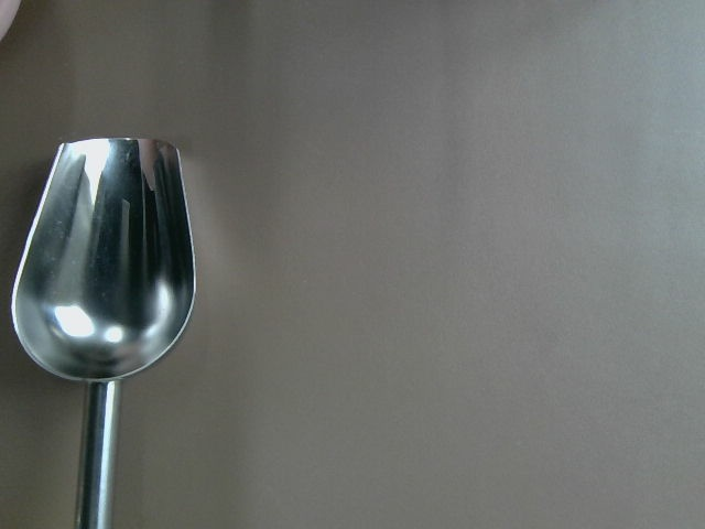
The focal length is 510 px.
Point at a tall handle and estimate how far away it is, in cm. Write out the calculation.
Position in the image: (94, 506)
Edges: (82, 453), (115, 455)
Apparent span = √((115 - 82)² + (455 - 453)²) = 33 px
Actual span ≈ 1.6 cm
Depth = focal length · actual span / apparent span = 510 · 1.6 / 33 = 24.7 cm
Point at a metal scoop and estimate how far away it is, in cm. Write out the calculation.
Position in the image: (104, 291)
Edges: (12, 304), (169, 349)
Apparent span = √((169 - 12)² + (349 - 304)²) = 163 px
Actual span ≈ 8.7 cm
Depth = focal length · actual span / apparent span = 510 · 8.7 / 163 = 27.2 cm
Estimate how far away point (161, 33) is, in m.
0.324
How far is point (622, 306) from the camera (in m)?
0.336
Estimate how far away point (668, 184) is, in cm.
34.1
